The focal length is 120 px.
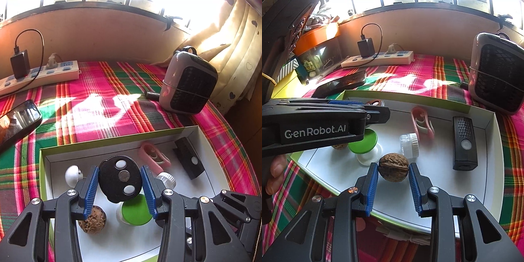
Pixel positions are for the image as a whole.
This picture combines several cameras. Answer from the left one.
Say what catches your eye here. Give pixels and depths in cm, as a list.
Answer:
- black key fob (120, 178): 10.9 cm

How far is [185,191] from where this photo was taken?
0.155 meters

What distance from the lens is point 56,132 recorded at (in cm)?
16.2

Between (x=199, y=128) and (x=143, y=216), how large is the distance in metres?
0.169

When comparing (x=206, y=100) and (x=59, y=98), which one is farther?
(x=206, y=100)

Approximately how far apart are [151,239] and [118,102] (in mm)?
235

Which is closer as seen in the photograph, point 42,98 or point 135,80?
point 42,98

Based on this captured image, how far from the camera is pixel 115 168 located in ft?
0.368

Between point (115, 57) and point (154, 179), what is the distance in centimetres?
43.6

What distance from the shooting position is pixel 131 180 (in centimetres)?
10.8

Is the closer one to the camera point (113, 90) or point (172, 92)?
point (172, 92)

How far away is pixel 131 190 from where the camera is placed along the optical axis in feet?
0.344

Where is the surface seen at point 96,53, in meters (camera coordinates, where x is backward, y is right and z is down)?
(-0.358, -0.113, -0.269)

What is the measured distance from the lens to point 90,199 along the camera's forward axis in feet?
0.244

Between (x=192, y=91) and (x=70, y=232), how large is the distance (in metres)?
0.261

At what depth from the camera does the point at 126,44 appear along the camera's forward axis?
36.7 cm

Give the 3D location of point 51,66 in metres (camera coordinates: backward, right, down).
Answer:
(-0.231, -0.191, -0.166)

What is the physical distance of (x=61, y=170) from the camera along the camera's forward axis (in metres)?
0.131
